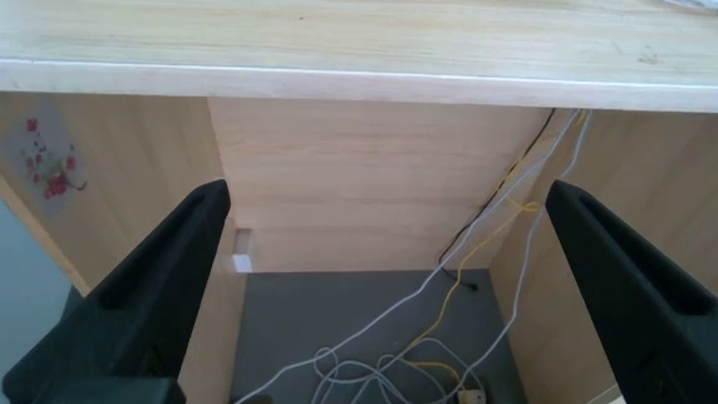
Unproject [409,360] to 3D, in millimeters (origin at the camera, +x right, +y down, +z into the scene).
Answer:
(142, 439, 1129)

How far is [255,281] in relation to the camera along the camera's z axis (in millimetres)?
1254

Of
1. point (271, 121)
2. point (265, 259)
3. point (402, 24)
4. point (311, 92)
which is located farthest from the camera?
point (265, 259)

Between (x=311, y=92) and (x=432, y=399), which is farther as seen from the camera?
(x=432, y=399)

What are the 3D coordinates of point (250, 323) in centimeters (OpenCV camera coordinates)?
(-30.7, 34.6, 117.2)

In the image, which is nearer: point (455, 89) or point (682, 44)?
point (455, 89)

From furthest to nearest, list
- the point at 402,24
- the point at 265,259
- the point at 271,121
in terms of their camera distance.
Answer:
1. the point at 265,259
2. the point at 271,121
3. the point at 402,24

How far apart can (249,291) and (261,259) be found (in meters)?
0.118

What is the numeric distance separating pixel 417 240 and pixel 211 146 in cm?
62.7

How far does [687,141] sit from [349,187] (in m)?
0.654

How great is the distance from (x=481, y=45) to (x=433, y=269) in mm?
1121

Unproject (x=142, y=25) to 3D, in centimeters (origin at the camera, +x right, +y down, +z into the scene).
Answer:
(-11.6, -9.4, 22.3)

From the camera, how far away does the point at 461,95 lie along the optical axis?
0.679 feet

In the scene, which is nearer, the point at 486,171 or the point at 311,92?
the point at 311,92

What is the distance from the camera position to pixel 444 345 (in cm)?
116.0

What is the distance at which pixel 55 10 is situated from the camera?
0.229 meters

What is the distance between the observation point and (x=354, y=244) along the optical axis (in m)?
1.177

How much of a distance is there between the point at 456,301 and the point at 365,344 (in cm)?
30.6

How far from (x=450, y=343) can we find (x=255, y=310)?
567mm

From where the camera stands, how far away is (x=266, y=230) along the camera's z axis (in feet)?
3.620

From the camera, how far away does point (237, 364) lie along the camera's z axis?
1.099 meters

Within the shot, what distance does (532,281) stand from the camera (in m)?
1.056

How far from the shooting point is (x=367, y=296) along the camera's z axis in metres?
1.241
